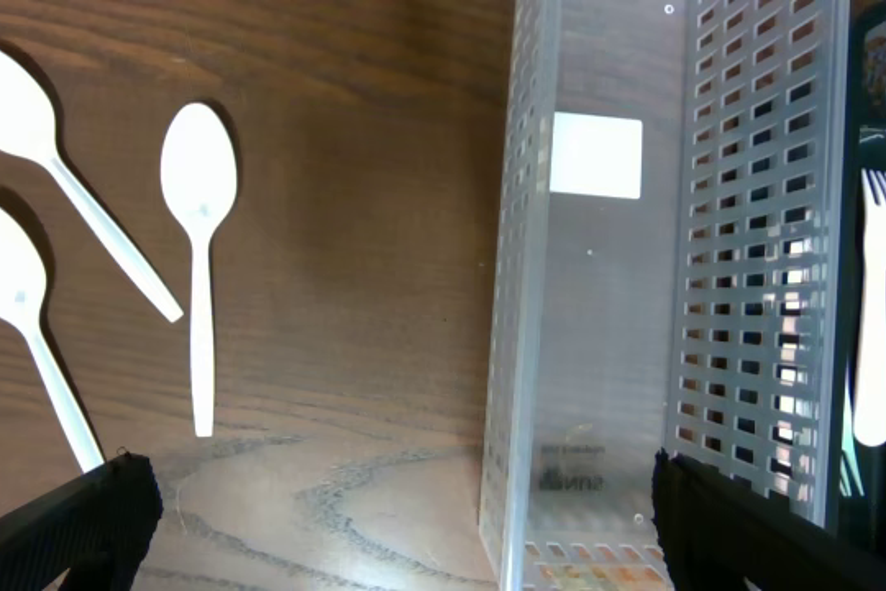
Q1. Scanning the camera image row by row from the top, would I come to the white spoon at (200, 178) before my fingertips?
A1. Yes.

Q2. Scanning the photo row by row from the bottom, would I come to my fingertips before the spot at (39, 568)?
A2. No.

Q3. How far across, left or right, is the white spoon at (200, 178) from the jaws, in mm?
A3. Something like 103 millimetres to the left.

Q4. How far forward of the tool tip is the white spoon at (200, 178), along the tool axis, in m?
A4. I'd say 0.205 metres.

